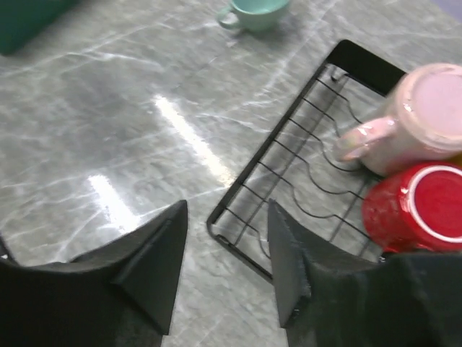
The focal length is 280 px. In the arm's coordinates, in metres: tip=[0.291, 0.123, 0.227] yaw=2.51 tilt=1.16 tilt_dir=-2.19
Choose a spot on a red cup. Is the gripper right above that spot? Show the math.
Red cup: at (413, 209)
Going straight down, the gripper lands at: (240, 235)
Gap right in the picture: about 0.157 m
Gap up in the picture: about 0.016 m
Picture right, in the arm's axes = (cos(yaw), sin(yaw)) = (cos(2.51), sin(2.51)) = (-0.807, 0.590)
Picture up, in the arm's axes = (-sin(yaw), cos(yaw)) = (-0.590, -0.807)
Move = gap right * picture right + gap up * picture up = 0.157 * (-0.807, 0.590) + 0.016 * (-0.590, -0.807) = (-0.136, 0.080) m
Target = tip + move = (0.291, 0.123) + (-0.136, 0.080) = (0.155, 0.203) m
Length of the move = sqrt((-0.136)^2 + 0.080^2) = 0.158 m
Lined up (within 0.02 m)? 0.158 >= 0.02, so no
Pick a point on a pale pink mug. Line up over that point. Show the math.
Pale pink mug: at (416, 126)
Going straight down, the gripper lands at: (240, 235)
Gap right in the picture: about 0.157 m
Gap up in the picture: about 0.084 m
Picture right, in the arm's axes = (cos(yaw), sin(yaw)) = (cos(2.51), sin(2.51)) = (-0.807, 0.590)
Picture up, in the arm's axes = (-sin(yaw), cos(yaw)) = (-0.590, -0.807)
Move = gap right * picture right + gap up * picture up = 0.157 * (-0.807, 0.590) + 0.084 * (-0.590, -0.807) = (-0.176, 0.025) m
Target = tip + move = (0.291, 0.123) + (-0.176, 0.025) = (0.115, 0.148) m
Length of the move = sqrt((-0.176)^2 + 0.025^2) = 0.178 m
Lined up already (within 0.02 m)? 0.178 >= 0.02, so no
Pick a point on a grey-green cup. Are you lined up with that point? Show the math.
Grey-green cup: at (257, 14)
Going straight down, the gripper lands at: (240, 235)
Gap right in the picture: about 0.024 m
Gap up in the picture: about 0.282 m
Picture right, in the arm's axes = (cos(yaw), sin(yaw)) = (cos(2.51), sin(2.51)) = (-0.807, 0.590)
Picture up, in the arm's axes = (-sin(yaw), cos(yaw)) = (-0.590, -0.807)
Move = gap right * picture right + gap up * picture up = 0.024 * (-0.807, 0.590) + 0.282 * (-0.590, -0.807) = (-0.186, -0.213) m
Target = tip + move = (0.291, 0.123) + (-0.186, -0.213) = (0.105, -0.090) m
Length of the move = sqrt((-0.186)^2 + (-0.213)^2) = 0.283 m
Lined up (within 0.02 m)? 0.283 >= 0.02, so no
